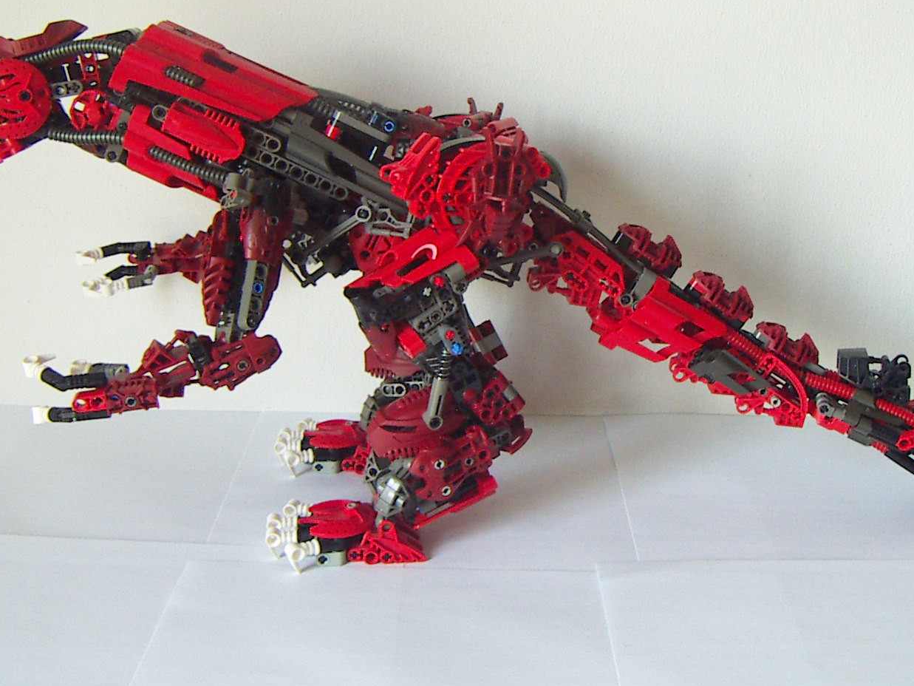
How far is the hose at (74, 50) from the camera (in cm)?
65.5
